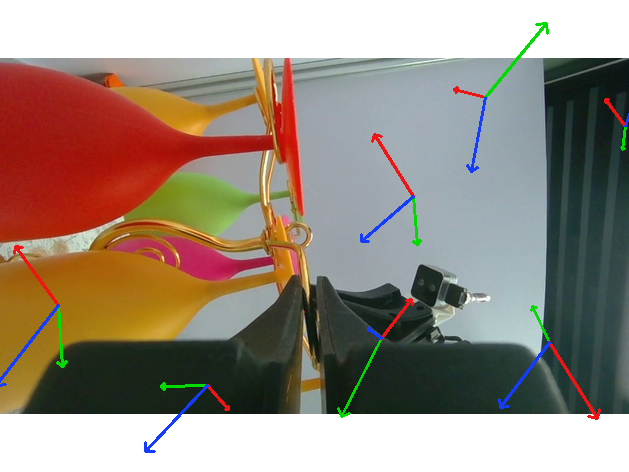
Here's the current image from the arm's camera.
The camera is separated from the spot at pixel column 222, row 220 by 32 cm.
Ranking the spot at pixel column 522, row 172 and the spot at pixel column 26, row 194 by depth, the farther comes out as the spot at pixel column 522, row 172.
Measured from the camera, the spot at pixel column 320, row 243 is 77 cm away.
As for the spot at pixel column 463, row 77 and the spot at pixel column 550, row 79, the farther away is the spot at pixel column 550, row 79.
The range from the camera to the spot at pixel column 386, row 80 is 71 cm.
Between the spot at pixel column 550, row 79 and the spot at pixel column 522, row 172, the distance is 172 cm.
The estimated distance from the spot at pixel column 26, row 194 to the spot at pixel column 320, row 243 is 65 cm.
